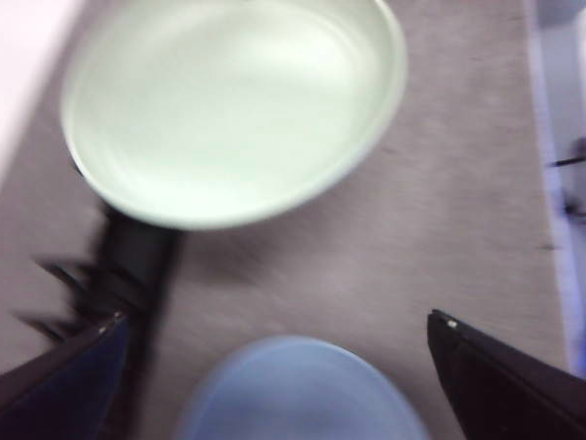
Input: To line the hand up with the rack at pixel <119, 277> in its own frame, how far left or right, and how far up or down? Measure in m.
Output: 0.156 m left, 0.118 m down.
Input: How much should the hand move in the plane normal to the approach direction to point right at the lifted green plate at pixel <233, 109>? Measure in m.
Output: 0.033 m left, 0.045 m up.
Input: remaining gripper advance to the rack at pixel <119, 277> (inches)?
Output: 11.1 in.
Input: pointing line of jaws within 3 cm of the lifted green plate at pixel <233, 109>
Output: No.
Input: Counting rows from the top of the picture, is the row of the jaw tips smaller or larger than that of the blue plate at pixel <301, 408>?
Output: Smaller.
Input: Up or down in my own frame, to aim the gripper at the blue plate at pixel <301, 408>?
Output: Down.
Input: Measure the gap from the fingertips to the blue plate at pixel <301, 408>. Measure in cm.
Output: 24.3 cm.
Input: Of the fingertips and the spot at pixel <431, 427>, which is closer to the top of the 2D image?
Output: The fingertips.
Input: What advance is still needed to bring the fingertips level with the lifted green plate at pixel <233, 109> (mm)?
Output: 221 mm.
